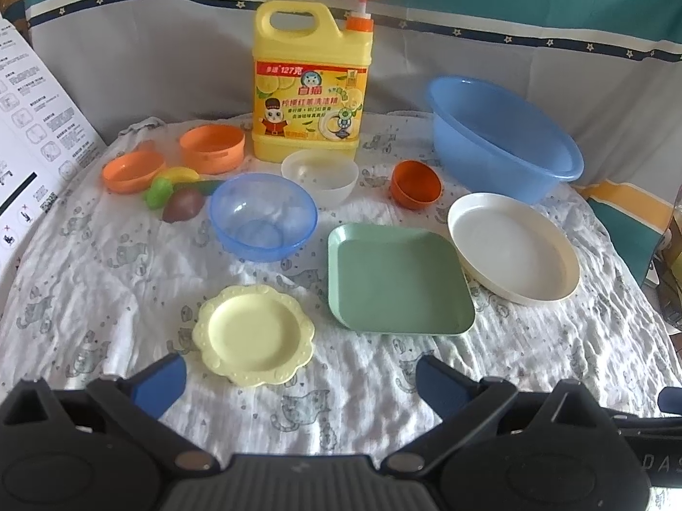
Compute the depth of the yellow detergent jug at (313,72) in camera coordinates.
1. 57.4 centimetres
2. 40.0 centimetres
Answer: 2.
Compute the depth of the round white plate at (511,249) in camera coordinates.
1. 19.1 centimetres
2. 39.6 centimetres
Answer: 2.
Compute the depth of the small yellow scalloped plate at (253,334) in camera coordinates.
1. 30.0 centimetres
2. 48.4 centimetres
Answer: 1.
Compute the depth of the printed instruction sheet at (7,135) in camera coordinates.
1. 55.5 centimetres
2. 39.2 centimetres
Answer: 2.
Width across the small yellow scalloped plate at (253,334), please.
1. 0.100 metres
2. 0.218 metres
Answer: 1.
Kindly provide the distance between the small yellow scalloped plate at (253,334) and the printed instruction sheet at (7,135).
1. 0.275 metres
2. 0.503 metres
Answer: 2.
